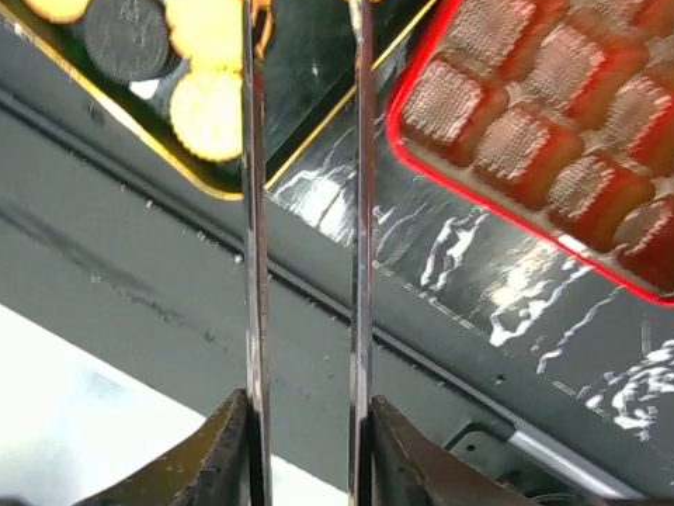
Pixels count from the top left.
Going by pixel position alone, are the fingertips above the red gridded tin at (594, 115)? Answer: no
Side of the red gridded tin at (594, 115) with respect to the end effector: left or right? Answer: right
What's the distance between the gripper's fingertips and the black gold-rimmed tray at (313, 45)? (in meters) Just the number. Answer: 0.214
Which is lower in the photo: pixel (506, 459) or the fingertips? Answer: pixel (506, 459)
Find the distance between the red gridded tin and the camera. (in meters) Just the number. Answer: 0.287
